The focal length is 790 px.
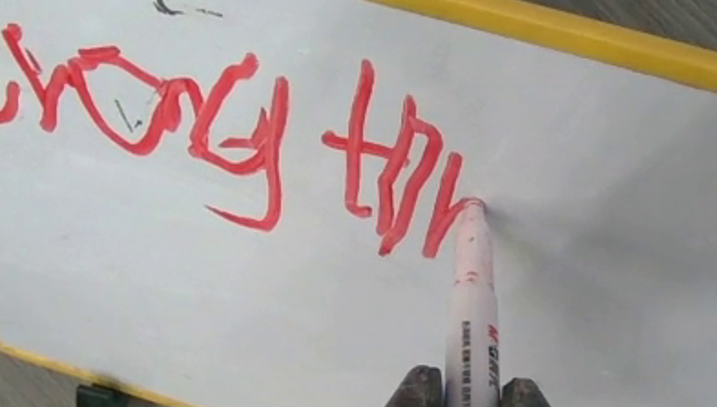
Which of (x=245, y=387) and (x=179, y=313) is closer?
(x=179, y=313)

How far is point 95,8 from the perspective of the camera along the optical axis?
184 mm

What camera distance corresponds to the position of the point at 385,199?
0.190m

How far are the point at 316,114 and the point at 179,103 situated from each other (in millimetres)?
36

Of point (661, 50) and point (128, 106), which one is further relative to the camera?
point (128, 106)

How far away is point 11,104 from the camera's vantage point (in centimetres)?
22.1

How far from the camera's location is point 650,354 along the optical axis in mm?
190

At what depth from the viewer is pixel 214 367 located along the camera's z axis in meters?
0.286

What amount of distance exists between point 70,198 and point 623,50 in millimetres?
167

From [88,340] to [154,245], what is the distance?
80 mm

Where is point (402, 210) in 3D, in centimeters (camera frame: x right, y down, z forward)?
(1.1, 0.2, 19.0)

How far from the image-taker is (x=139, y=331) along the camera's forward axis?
286mm

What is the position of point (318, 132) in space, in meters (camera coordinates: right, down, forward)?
(-0.008, -0.015, 0.183)

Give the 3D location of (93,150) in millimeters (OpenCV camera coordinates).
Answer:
(-67, -13, 222)

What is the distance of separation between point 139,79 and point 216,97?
19mm

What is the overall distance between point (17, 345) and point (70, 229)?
95 millimetres

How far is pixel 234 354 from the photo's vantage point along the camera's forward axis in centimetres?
27.5

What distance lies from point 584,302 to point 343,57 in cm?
8.1

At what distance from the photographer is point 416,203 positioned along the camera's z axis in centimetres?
18.6

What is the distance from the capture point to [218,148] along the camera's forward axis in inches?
7.88

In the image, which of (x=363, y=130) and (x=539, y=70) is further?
(x=363, y=130)

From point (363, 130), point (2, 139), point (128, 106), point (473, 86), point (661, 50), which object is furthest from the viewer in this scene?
point (2, 139)

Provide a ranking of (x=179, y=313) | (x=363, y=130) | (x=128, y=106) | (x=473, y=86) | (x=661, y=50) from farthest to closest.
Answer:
(x=179, y=313) → (x=128, y=106) → (x=363, y=130) → (x=473, y=86) → (x=661, y=50)
